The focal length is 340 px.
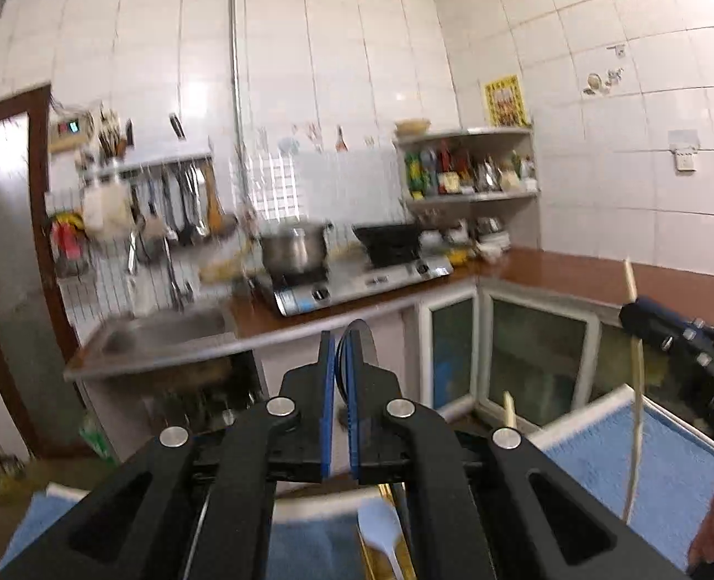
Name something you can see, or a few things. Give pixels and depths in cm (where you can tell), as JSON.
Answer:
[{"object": "blue mat", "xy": [671, 458]}, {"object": "sink", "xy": [163, 337], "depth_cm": 98.4}, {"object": "light-blue plastic spoon", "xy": [384, 530], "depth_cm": 21.8}]

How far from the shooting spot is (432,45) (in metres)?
1.685

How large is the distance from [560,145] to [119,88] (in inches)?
80.89

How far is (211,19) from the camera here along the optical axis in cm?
111.2

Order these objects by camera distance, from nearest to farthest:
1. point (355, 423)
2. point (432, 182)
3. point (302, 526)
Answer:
point (355, 423), point (302, 526), point (432, 182)

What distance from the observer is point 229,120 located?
1.281 metres

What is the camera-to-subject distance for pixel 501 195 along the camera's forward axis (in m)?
1.454

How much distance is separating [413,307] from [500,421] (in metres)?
0.692

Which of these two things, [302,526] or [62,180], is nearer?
[302,526]

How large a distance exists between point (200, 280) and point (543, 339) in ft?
4.464

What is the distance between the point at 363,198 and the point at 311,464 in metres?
1.669

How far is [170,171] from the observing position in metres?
1.168

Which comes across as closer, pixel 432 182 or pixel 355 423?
pixel 355 423

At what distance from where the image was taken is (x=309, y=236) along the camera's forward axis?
1158 millimetres

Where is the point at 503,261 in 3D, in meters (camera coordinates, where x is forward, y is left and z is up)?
(1.489, -0.685, 0.124)

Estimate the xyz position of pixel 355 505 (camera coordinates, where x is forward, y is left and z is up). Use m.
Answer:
(0.376, -0.002, -0.277)

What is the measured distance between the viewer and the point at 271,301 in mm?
1114

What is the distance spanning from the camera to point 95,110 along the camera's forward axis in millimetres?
974
